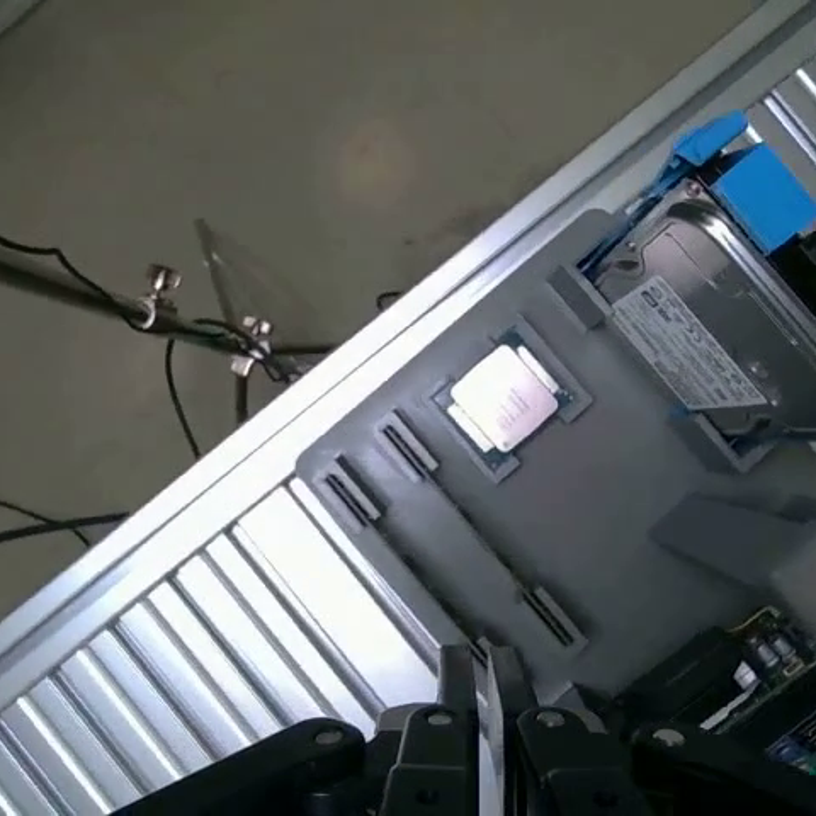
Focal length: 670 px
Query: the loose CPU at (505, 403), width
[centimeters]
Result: 4.9 cm
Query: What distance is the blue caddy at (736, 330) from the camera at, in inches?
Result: 8.7 in
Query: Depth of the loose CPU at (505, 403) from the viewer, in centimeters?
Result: 32.4 cm
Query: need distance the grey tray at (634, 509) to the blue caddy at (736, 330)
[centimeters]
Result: 13.5 cm
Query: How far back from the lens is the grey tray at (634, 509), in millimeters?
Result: 334 mm
